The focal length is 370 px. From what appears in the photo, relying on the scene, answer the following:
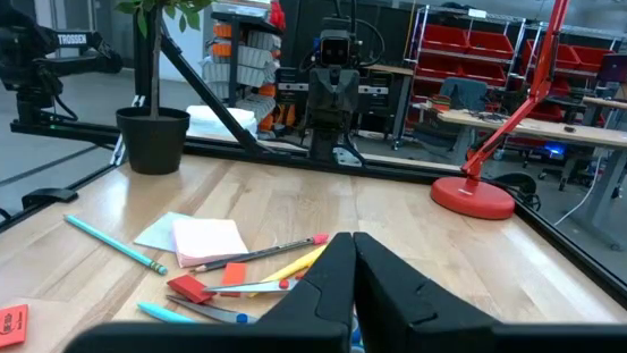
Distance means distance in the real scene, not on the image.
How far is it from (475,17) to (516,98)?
182.1cm

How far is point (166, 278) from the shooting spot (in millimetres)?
370

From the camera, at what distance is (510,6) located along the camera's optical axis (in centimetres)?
460.5

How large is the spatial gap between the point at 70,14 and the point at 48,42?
544.4 centimetres

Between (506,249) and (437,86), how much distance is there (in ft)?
13.833

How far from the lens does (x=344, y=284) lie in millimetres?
71

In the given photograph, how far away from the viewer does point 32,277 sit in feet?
1.137

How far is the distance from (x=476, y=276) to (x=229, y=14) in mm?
2614

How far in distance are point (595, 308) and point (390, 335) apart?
0.479 meters

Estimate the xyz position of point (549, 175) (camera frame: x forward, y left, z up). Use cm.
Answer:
(414.7, -269.0, 1.3)

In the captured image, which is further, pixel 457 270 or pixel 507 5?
pixel 507 5

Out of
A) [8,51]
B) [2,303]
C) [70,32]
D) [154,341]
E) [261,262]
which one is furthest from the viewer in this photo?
[70,32]

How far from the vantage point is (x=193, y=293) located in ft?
1.115

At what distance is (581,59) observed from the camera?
166.13 inches

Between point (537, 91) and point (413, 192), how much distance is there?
31.1 cm

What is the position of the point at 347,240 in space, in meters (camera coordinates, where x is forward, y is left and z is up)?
(0.098, -0.009, -0.017)

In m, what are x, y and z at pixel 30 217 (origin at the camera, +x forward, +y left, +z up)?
(0.447, 0.348, -0.050)

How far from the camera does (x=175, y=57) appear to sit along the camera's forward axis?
2.251 ft

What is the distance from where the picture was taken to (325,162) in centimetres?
75.6

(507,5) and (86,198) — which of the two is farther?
(507,5)

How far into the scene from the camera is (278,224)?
51.3cm

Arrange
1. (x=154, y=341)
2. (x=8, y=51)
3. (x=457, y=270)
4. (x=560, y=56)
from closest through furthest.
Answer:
(x=154, y=341)
(x=457, y=270)
(x=8, y=51)
(x=560, y=56)

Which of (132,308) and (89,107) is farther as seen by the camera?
(89,107)
